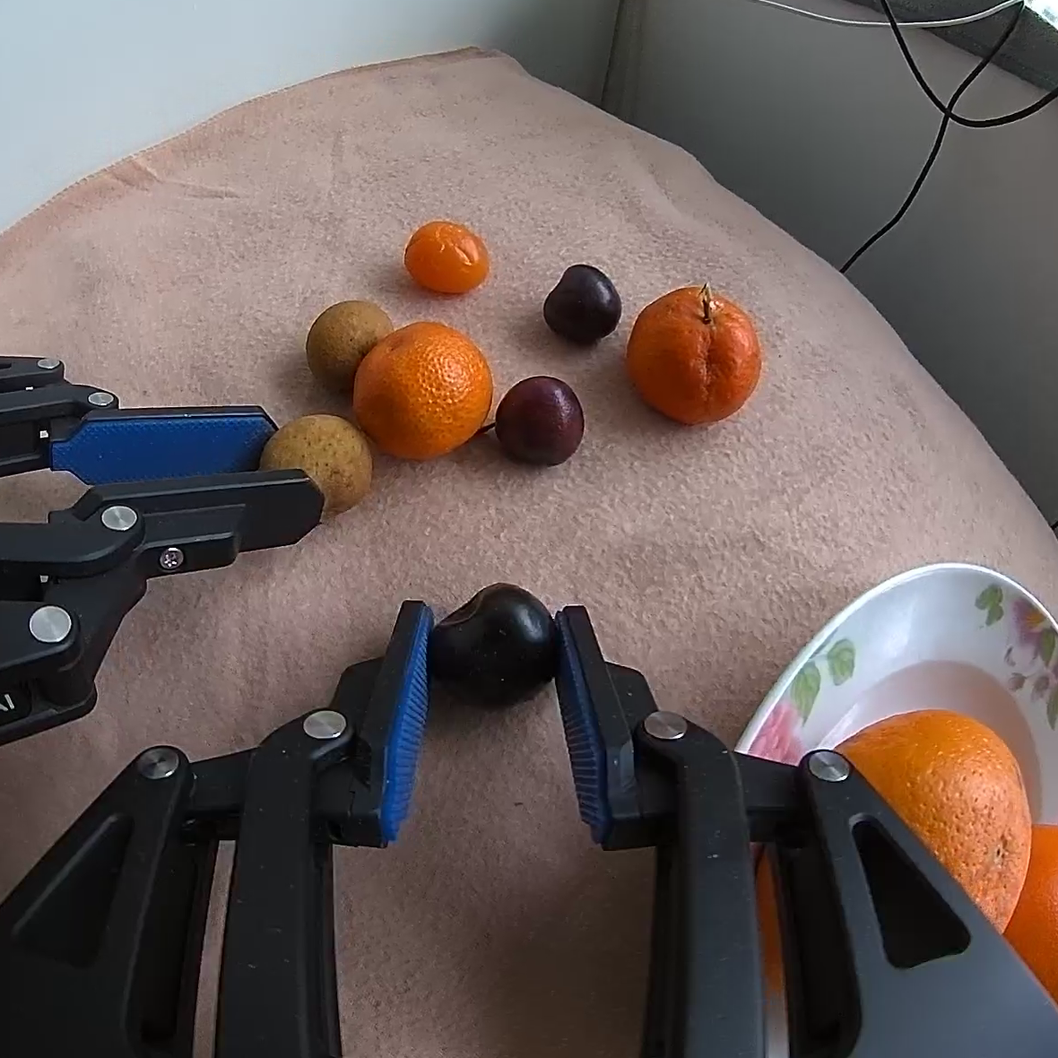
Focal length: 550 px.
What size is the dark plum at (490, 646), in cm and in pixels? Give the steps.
Actual size ~ 2.5 cm
Edges: (461, 607), (530, 698)
Size in pixels = sqrt((530 - 461)**2 + (698 - 607)**2) = 114 px
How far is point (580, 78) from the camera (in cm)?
37.1
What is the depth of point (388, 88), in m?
0.257
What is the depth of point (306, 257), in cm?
18.9
